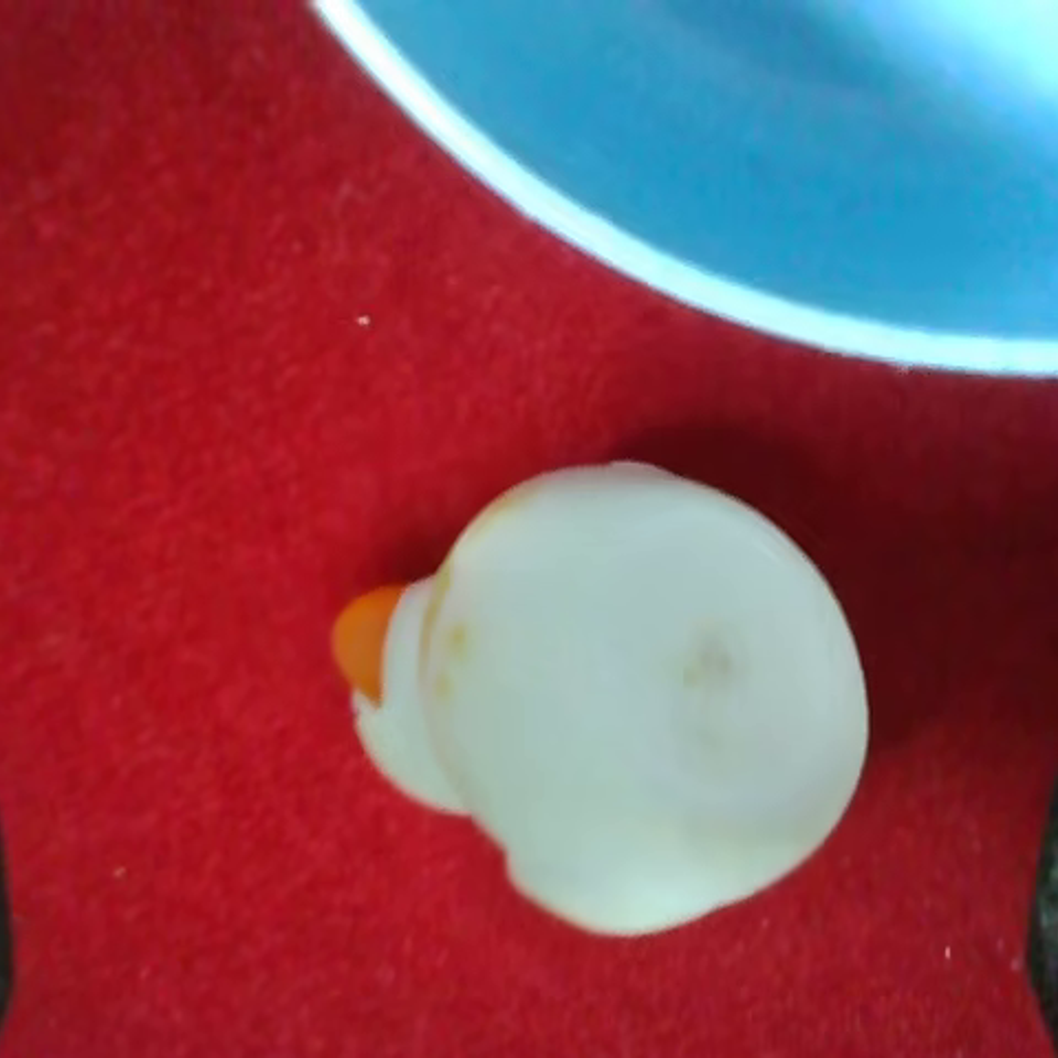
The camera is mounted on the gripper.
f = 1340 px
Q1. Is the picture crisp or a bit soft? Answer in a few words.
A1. A bit soft and blurry

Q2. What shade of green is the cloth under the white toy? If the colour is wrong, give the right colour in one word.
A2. Red

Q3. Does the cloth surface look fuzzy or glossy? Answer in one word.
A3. Fuzzy

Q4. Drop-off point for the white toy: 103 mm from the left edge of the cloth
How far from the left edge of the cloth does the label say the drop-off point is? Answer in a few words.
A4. 103 mm

Q5. Hey, how wide's the thing at pixel 638,697? In millimeters, please. Answer in a sentence.
A5. I'd say 41 mm.

